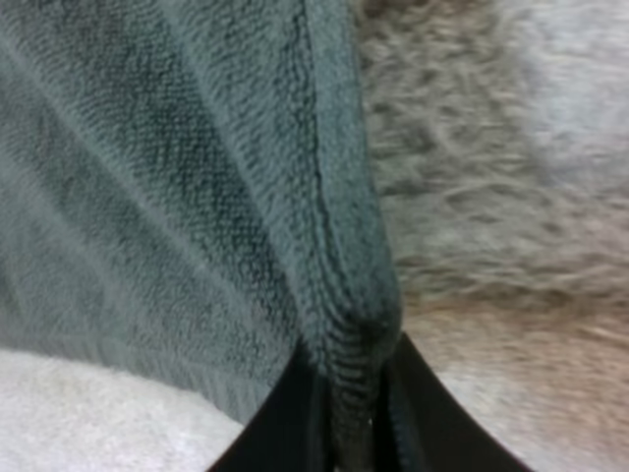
> Tell me whether the spot at pixel (98, 202) is closer to the camera than the spot at pixel (19, 220).
yes
> For this image, determine the depth of the spot at pixel (22, 102). Measure in cm. A rough figure will do.
Roughly 17 centimetres from the viewpoint.
> How far does the spot at pixel (98, 202) sit from the spot at pixel (24, 441)? Measure in cm. A rough figure will do.
I get 19 centimetres.
> For this image, is the camera closer to the spot at pixel (191, 303) or not, when compared with the spot at pixel (24, 441)?
yes
> What distance is the spot at pixel (429, 213) from the camera at? Measure in cm. A rough figure will do.
It's roughly 14 centimetres from the lens.
> Find the depth of the spot at pixel (220, 323). Measure in cm. A rough figure will do.
I'd estimate 16 centimetres.
> The spot at pixel (22, 102) and the spot at pixel (220, 323): distance? Measure in cm. A rough figure will do.
Straight line: 9 centimetres.
> Give the 3D distance separating the spot at pixel (429, 213) and the spot at pixel (19, 220). Measure in cm. A rough figure will do.
Best guess: 14 centimetres.
